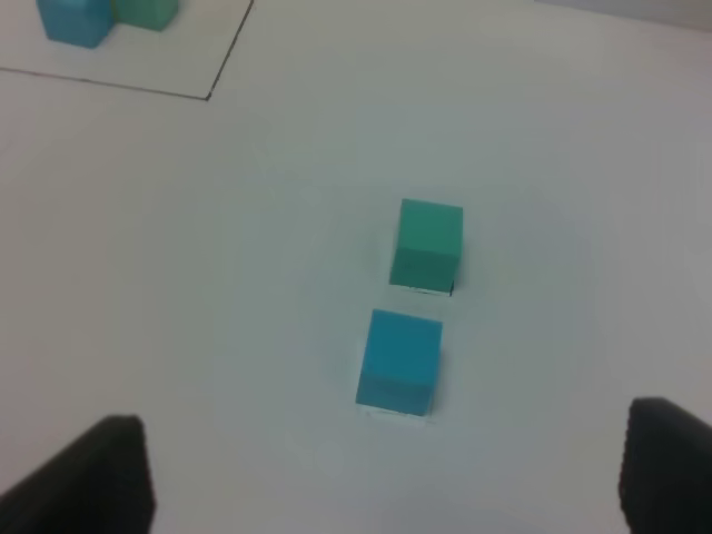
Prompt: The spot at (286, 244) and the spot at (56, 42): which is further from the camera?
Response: the spot at (56, 42)

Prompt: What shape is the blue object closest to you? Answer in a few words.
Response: A cube-like block

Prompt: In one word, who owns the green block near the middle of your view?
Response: Unknown

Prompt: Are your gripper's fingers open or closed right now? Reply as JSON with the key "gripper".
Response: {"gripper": "open"}

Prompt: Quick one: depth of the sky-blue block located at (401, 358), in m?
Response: 0.360 meters

